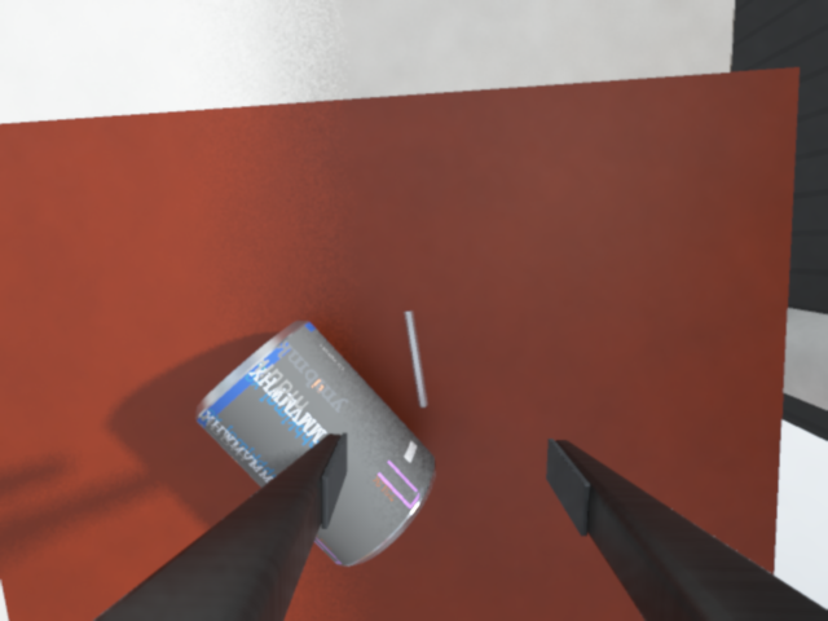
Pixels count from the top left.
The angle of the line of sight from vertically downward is 8°.
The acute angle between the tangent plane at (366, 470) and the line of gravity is 58°.
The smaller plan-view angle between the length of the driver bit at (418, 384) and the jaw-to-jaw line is 80°.
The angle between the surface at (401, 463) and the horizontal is 56°.
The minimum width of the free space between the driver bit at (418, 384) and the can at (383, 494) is 18 mm.
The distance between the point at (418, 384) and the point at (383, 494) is 75 mm.
